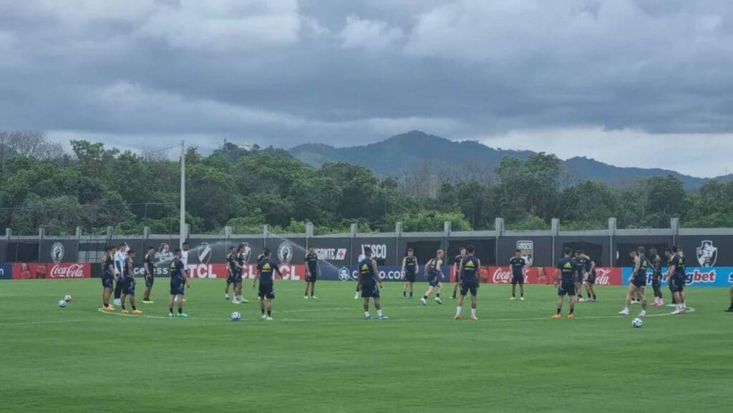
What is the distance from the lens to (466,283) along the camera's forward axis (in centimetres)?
3042

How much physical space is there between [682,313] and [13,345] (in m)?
20.1

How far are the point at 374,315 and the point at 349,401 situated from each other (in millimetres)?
17932

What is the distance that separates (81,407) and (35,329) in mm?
14329

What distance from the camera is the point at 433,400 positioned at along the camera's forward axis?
1457 cm

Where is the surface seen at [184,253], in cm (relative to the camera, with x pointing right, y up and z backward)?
(-691, -176, -4022)

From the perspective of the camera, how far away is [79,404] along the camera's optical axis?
14.4 meters

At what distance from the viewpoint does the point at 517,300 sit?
4156cm

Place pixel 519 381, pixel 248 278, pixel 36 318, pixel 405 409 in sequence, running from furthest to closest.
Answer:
pixel 248 278
pixel 36 318
pixel 519 381
pixel 405 409

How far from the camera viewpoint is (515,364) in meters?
18.8

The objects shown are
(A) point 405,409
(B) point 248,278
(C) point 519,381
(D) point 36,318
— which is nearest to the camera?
(A) point 405,409

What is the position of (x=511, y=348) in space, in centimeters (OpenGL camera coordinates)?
(293, -288, -2147)

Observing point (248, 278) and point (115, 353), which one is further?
point (248, 278)

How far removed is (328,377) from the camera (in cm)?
1708

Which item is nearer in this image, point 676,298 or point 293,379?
point 293,379

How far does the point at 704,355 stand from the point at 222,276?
2325 inches

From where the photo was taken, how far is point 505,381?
1650cm

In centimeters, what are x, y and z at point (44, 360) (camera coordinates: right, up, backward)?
(-602, -287, -1981)

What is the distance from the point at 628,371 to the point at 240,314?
16858mm

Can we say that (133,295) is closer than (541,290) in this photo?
Yes

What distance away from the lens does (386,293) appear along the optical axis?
4828 centimetres

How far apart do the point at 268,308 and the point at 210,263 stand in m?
48.8

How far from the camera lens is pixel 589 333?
25.2 m
